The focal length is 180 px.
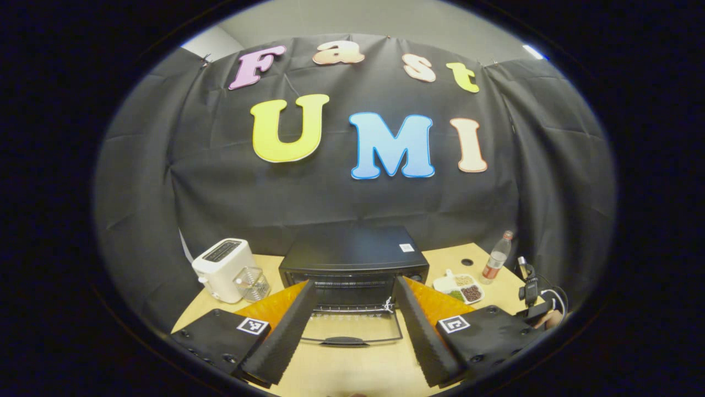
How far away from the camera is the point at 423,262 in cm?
35.9

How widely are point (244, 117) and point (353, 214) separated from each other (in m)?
0.700

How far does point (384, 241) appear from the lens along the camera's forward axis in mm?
479

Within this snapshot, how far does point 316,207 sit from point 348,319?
1.614 feet

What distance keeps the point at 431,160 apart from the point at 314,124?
524 mm

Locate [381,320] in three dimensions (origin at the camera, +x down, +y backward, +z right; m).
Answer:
(0.368, -0.377, 0.078)

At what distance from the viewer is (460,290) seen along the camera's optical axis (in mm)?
425

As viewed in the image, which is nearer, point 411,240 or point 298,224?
point 411,240

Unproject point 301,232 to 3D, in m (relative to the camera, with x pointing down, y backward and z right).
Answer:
(0.113, -0.554, -0.170)

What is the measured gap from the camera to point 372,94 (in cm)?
61.8

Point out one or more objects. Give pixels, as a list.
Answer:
- clear glass cup [252, 283]

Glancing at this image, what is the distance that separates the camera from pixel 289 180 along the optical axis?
0.672m

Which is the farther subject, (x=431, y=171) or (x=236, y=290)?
(x=431, y=171)

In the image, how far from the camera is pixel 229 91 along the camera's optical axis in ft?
1.749

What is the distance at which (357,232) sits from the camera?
0.549m

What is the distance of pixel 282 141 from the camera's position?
65.3 cm

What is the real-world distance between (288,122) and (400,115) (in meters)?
0.476
